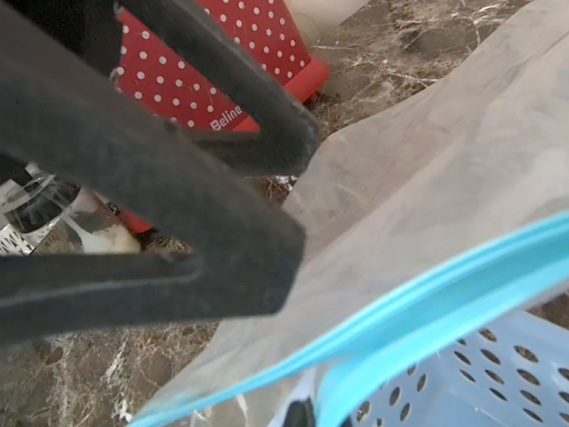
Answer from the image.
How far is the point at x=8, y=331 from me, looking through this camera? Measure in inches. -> Looks like 2.7 in.
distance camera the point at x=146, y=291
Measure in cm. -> Around 6.7 cm.
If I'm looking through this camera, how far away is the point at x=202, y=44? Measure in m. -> The point at x=202, y=44 sits about 0.097 m away.
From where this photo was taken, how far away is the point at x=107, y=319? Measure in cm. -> Looks like 6.9 cm.
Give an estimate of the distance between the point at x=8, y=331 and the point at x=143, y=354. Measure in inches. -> About 11.3 in, straight-line.
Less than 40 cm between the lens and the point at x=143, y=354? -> yes
